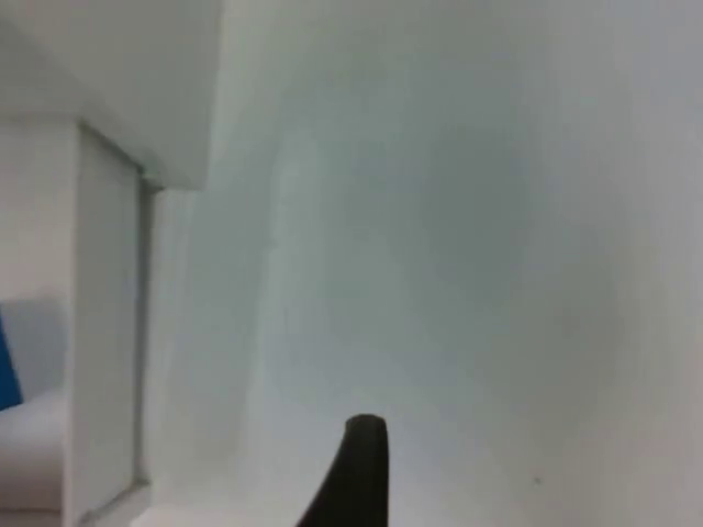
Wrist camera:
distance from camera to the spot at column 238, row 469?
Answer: Approx. 311mm.
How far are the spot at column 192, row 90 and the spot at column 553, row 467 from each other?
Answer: Approx. 233mm.
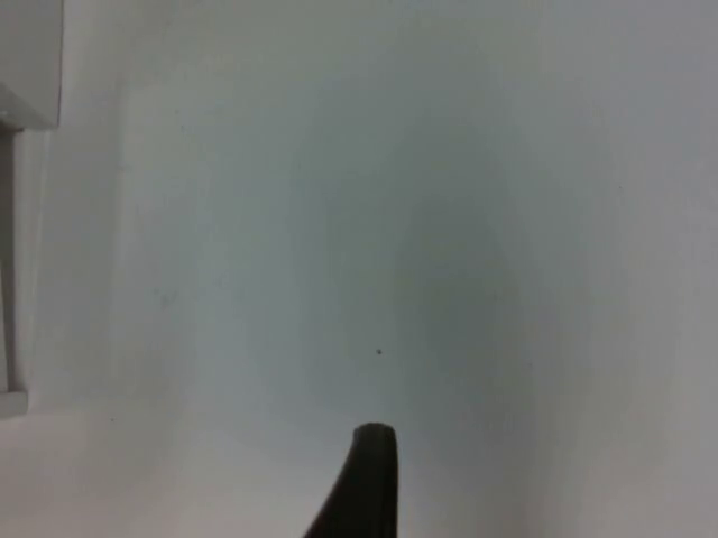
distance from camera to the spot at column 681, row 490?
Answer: Approx. 318mm.
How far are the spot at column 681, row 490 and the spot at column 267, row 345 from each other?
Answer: Approx. 206mm.
